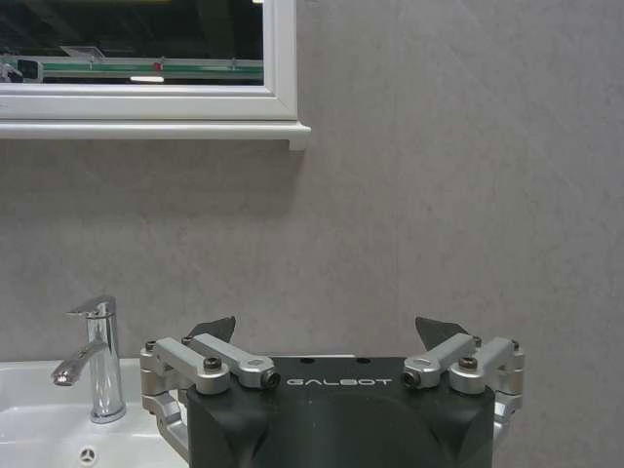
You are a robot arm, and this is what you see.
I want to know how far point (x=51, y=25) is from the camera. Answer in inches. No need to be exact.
Approximately 22 in.
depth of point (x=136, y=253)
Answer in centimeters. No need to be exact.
About 65 cm from the camera.
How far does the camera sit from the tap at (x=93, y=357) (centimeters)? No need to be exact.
57 cm or so.
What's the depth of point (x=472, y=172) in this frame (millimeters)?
The depth is 685 mm.
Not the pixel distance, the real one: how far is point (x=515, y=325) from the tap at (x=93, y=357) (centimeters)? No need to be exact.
Estimated: 72 cm.
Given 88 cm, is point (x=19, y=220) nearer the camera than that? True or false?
True.
